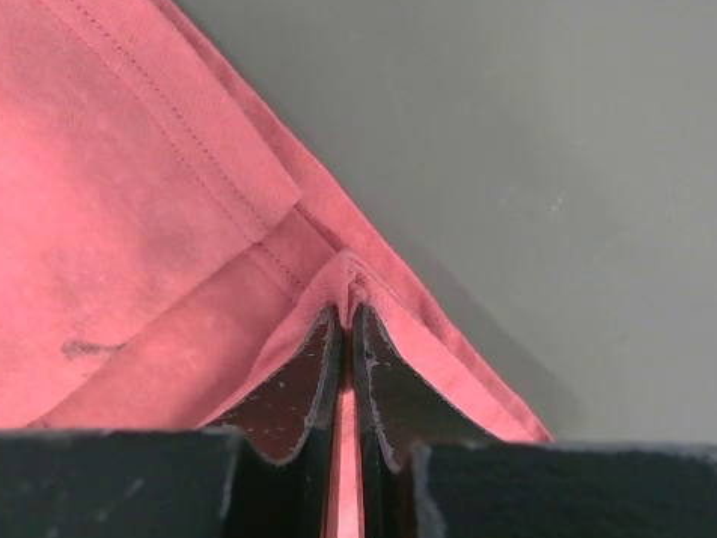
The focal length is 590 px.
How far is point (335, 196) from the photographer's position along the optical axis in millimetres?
161

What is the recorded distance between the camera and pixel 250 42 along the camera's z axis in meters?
0.15

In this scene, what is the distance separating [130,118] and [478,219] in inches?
3.83

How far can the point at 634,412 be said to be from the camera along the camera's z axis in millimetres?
186

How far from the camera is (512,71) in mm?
154

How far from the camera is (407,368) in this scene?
105mm

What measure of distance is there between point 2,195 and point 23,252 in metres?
0.02

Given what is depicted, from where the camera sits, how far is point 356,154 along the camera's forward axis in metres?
0.16

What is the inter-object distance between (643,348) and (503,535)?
16.9 cm

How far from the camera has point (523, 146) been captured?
0.16 meters

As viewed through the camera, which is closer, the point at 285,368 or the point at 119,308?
the point at 285,368

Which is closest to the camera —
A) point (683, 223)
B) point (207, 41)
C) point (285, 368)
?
point (285, 368)

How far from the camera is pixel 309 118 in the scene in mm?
155

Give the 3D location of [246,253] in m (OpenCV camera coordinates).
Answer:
(-0.031, -0.004, 0.165)

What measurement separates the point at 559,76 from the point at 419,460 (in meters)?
0.14

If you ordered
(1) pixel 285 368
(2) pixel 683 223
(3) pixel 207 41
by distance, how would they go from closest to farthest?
(1) pixel 285 368 → (3) pixel 207 41 → (2) pixel 683 223

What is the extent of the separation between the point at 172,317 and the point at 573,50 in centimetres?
13.2

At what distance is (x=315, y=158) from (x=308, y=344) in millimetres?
60

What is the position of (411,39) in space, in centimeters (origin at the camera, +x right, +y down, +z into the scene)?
(1.4, -6.0, 15.0)

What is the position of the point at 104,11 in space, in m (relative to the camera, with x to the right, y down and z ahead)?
(-0.063, -0.064, 0.144)

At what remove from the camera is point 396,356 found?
4.41 inches

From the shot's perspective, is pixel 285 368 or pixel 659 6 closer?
pixel 285 368
